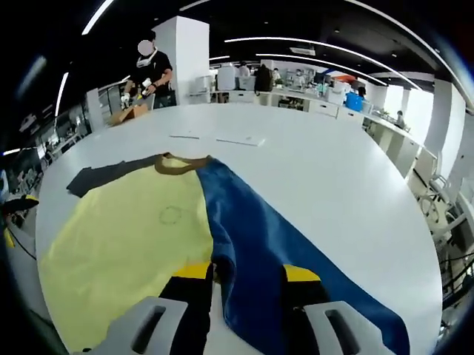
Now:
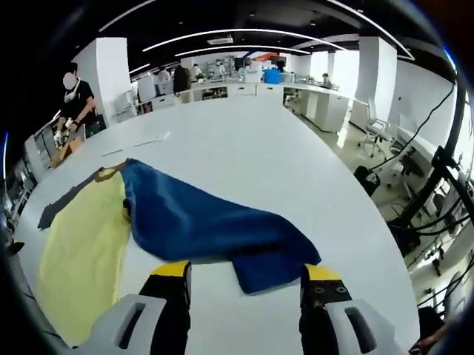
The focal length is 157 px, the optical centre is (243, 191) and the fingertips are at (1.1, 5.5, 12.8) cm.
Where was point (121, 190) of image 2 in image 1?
[199, 207]
